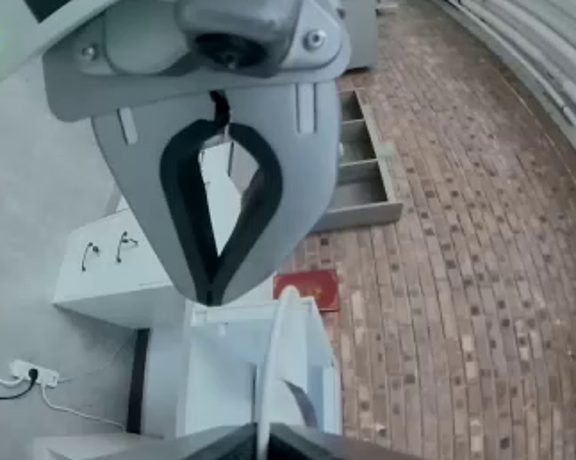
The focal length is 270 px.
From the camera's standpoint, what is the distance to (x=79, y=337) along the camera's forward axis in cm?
80.8

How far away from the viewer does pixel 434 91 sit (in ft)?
5.07

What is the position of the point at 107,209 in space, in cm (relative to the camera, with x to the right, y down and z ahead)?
(-83.5, -12.6, 112.5)

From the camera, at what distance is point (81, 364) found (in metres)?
0.78

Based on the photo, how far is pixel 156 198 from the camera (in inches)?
3.93

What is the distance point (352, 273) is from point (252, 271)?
3.300 ft

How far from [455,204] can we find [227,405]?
1193 mm

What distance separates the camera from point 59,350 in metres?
0.71

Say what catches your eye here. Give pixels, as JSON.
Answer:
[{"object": "plate", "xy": [266, 369]}]

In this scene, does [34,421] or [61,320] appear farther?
[61,320]

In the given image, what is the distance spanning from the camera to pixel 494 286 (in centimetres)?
90.4

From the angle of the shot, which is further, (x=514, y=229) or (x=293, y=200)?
(x=514, y=229)

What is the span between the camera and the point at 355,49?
165.2 centimetres

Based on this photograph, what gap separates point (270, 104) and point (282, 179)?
0.085 feet

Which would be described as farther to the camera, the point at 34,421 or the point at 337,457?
the point at 34,421

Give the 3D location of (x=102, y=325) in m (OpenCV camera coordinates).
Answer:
(-0.784, 0.375, 0.932)

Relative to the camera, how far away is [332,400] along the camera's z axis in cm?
61.3

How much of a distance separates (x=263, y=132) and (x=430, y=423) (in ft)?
3.43
